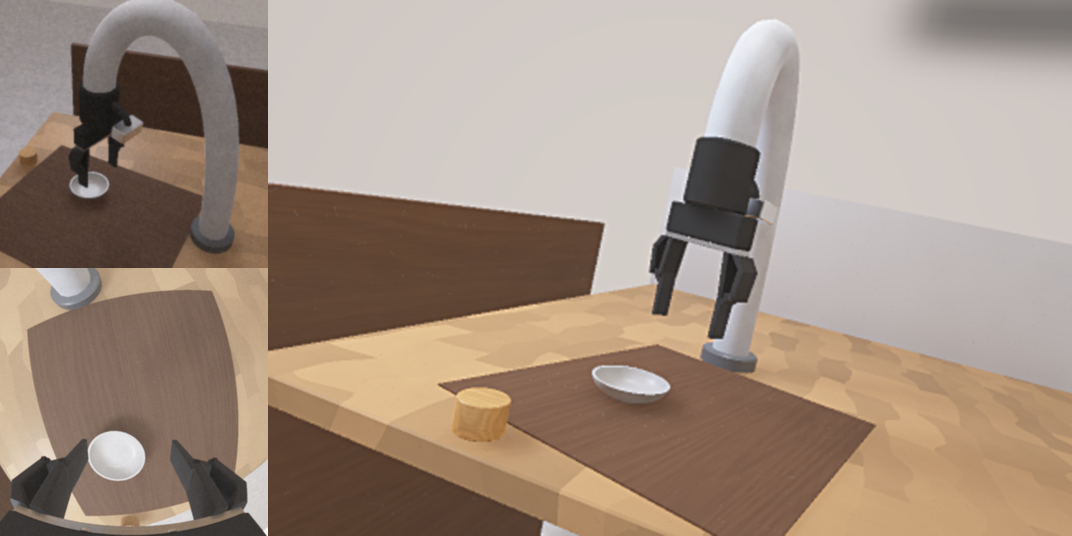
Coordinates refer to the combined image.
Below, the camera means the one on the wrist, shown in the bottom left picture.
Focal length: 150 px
Distance between end-effector fingertips and the bowl? Roughly is fine.
Answer:
~4 in
In the gripper frame, how far must I translate up or down so I'm aligned with the cylinder? Roughly is fine.
Answer:
down: 9 in
Report the distance the cylinder lies ahead of the fingertips along the gripper's heading. Roughly is fine.
Answer:
~3 in
